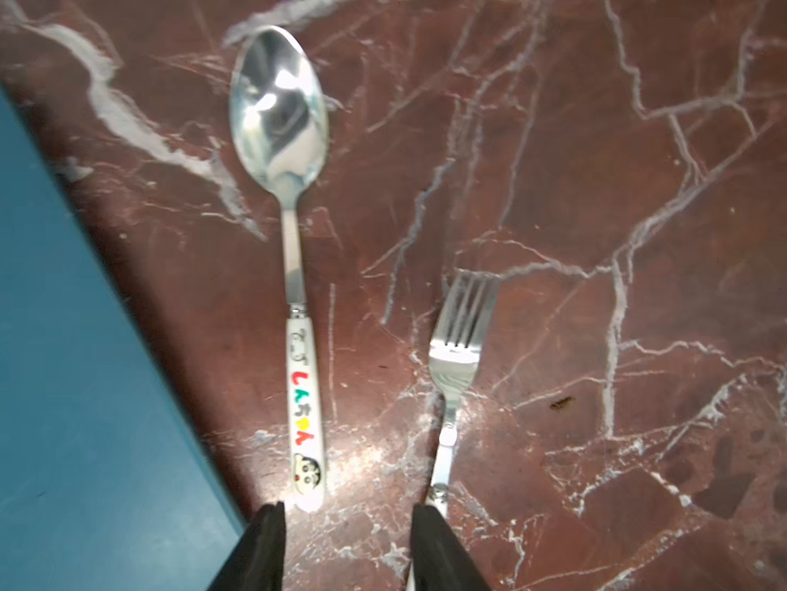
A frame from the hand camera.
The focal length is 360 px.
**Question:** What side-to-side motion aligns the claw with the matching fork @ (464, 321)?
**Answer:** Right 5.2 cm.

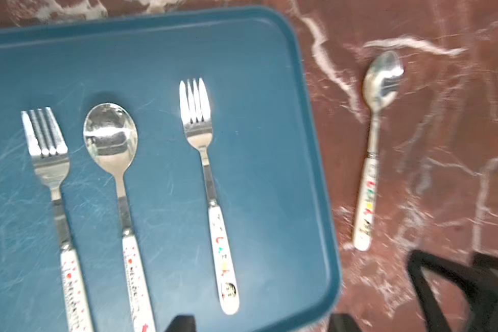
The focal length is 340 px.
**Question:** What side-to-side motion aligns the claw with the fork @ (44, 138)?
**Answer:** Left 16.2 cm.

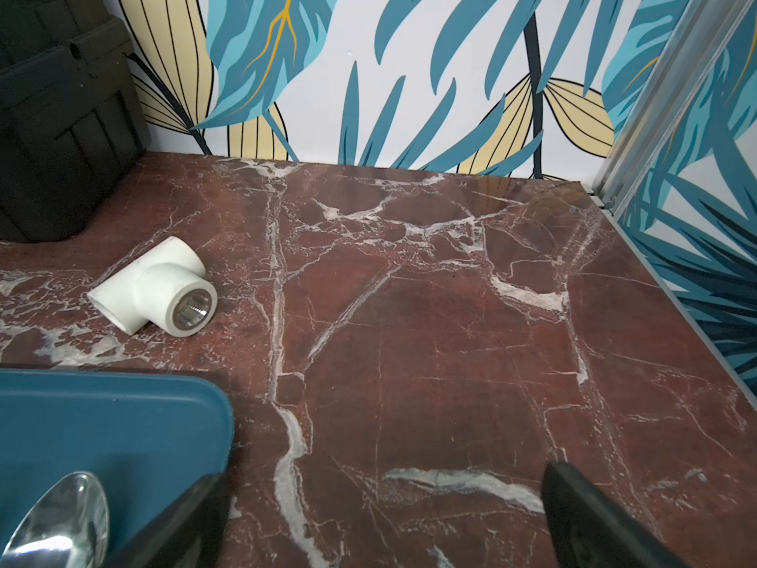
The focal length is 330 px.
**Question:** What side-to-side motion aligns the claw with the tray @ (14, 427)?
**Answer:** Left 19.8 cm.

